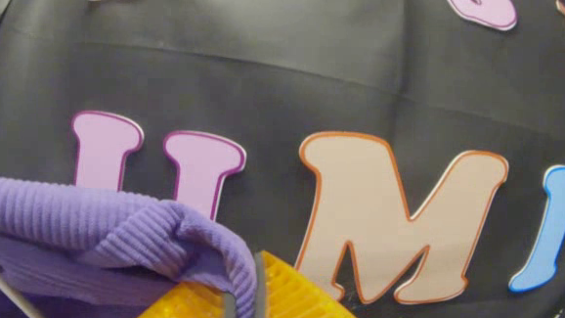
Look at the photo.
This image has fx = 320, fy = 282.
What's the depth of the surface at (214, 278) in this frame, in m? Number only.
0.113

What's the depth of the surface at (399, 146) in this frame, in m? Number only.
0.422

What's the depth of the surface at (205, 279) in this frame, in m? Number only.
0.112

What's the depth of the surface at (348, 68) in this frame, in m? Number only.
0.431

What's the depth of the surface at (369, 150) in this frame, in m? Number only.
0.392

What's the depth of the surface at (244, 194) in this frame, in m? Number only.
0.423

